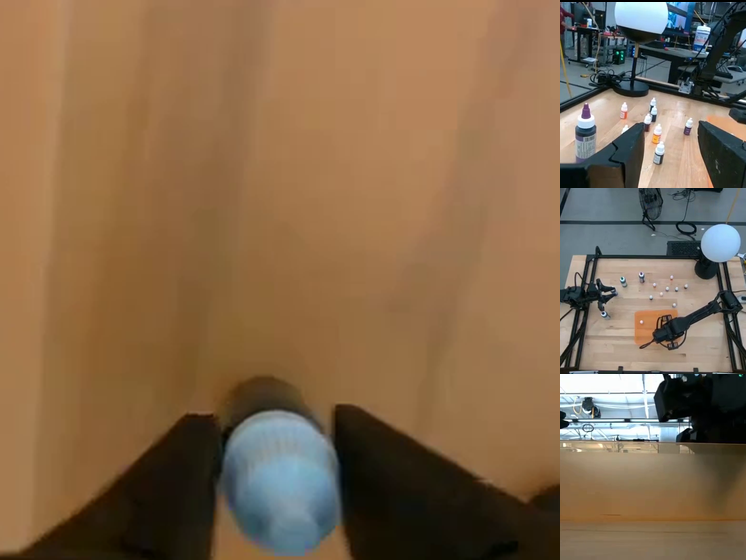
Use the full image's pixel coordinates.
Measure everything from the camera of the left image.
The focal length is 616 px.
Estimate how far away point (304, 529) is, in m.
0.08
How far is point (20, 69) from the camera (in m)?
0.10
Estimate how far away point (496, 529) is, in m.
0.06
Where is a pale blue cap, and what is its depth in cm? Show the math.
Pixel: (283, 477)
Edge pixels: (281, 410), (281, 555)
Span in pixels = 555 - 410 = 145 px
True span ≈ 2.1 cm
Depth = focal length · true span / span in pixels = 616 · 2.1 / 145 = 8.9 cm
